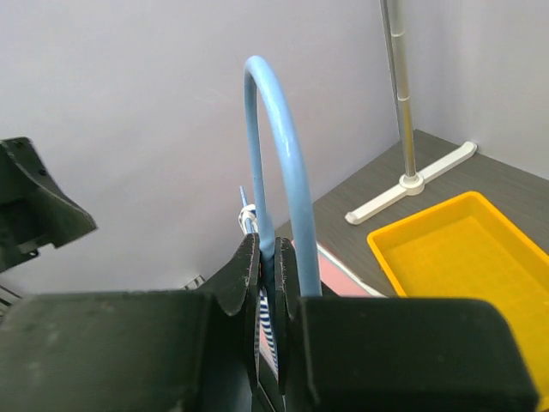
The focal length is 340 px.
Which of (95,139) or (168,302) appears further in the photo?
(95,139)

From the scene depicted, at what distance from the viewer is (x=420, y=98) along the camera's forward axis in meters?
0.905

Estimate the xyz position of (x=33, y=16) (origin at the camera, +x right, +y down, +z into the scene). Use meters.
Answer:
(-0.360, -0.281, 0.496)

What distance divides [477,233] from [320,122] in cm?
43.4

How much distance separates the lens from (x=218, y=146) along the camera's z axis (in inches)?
29.18

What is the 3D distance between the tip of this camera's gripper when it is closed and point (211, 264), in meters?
0.767

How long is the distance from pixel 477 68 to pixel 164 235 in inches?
30.72

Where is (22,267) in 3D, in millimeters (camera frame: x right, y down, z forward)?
(-494, 121, 649)

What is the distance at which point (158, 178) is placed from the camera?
706 mm

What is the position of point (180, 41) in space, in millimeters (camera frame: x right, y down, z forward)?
(-174, -299, 609)

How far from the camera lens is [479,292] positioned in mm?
615

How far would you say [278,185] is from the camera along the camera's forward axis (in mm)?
873

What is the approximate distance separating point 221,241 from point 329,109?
43.4 cm

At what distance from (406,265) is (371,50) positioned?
0.525 m

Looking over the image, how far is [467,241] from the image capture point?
683 millimetres

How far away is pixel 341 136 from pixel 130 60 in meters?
0.541

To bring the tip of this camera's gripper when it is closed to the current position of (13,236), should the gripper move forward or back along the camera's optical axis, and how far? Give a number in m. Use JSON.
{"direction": "forward", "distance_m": 0.117}

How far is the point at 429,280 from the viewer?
655 millimetres

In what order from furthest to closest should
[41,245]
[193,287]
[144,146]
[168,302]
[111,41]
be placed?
[193,287], [144,146], [111,41], [41,245], [168,302]

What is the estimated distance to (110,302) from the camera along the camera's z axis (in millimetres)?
35

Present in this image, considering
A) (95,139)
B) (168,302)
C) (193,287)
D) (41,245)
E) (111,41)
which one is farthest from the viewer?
(193,287)

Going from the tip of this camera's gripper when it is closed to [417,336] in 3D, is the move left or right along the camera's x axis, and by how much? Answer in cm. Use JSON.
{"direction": "right", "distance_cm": 1.6}

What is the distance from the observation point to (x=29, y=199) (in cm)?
26.8

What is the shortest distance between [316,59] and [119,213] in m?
0.550

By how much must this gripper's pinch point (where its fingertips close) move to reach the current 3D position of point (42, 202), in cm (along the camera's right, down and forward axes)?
(-18.2, -2.0, 11.4)

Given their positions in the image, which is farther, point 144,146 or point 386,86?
point 386,86

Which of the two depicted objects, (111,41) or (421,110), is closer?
(111,41)
